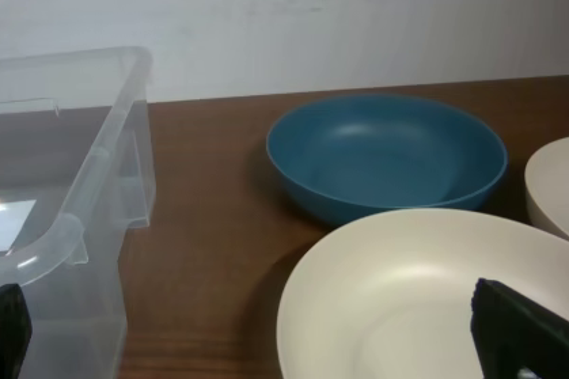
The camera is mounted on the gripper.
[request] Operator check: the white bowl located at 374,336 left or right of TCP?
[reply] Right.
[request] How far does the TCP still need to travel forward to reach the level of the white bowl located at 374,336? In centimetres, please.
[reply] 12.9cm.
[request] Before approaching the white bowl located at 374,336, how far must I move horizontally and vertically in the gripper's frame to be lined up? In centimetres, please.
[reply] Right: 8.4cm / down: 15.1cm.
